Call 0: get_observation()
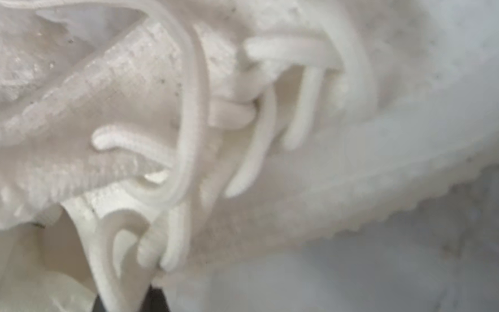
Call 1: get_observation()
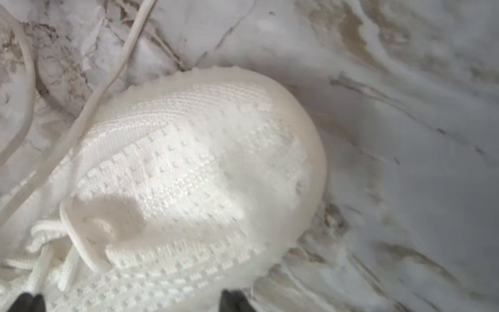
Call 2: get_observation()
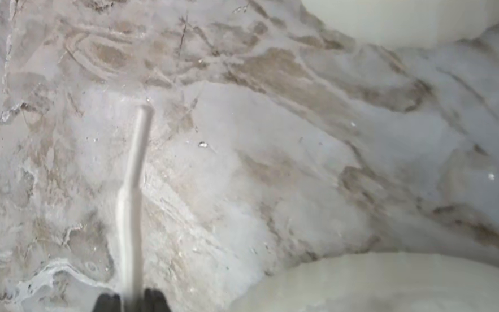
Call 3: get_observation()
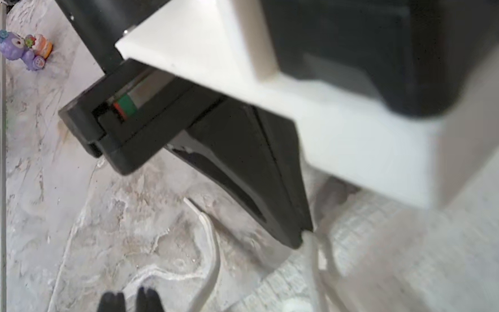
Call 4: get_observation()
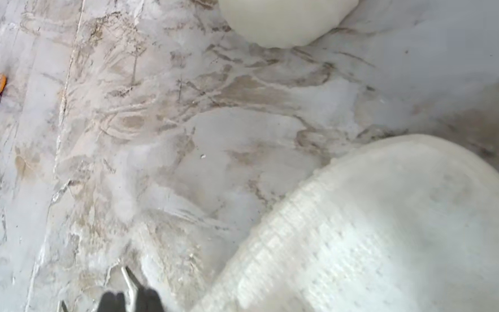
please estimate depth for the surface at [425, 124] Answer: Approx. 18.5 cm.
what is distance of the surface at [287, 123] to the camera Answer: Approx. 21.4 cm.
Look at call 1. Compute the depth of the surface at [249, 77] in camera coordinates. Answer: Approx. 15.2 cm.
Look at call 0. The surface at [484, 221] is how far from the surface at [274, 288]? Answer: Approx. 6.7 cm.
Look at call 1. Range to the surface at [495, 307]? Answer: Approx. 16.8 cm.
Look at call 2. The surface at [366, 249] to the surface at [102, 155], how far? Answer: Approx. 12.5 cm.
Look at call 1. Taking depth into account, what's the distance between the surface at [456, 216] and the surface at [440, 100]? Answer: Approx. 3.9 cm.
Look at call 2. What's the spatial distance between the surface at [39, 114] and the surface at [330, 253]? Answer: Approx. 17.3 cm.
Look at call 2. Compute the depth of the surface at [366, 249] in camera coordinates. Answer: Approx. 15.7 cm.
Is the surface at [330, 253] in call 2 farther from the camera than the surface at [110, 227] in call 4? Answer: Nope.
